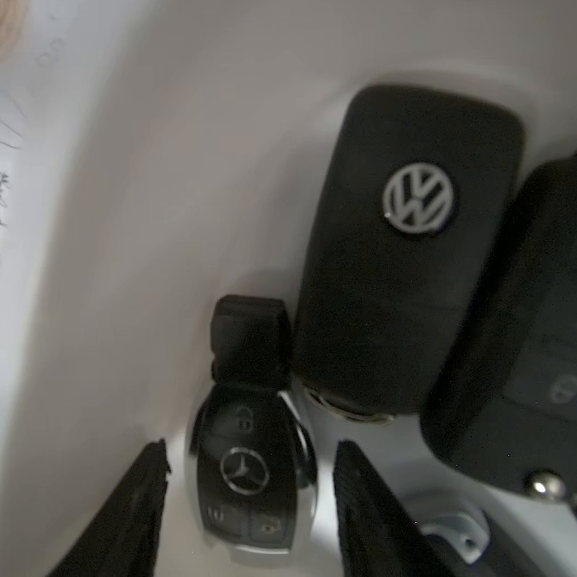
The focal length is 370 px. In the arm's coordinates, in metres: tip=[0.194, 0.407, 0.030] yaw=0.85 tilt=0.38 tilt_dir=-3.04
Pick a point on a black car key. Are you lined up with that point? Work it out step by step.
Black car key: pixel (426, 157)
Going straight down, the gripper lands at: (251, 462)
Gap right in the picture ≈ 0.034 m
Gap up in the picture ≈ 0.071 m
Picture right, in the arm's axes = (cos(yaw), sin(yaw)) = (cos(0.85), sin(0.85)) = (0.660, 0.751)
Picture up, in the arm's axes = (-sin(yaw), cos(yaw)) = (-0.751, 0.660)
Move = gap right · picture right + gap up · picture up = 0.034 · (0.660, 0.751) + 0.071 · (-0.751, 0.660) = (-0.031, 0.072) m
Target = tip + move = (0.194, 0.407) + (-0.031, 0.072) = (0.163, 0.479) m
Distance to move = √((-0.031)² + 0.072²) = 0.078 m
Lined up (within 0.02 m)? 0.078 ≥ 0.02, so no
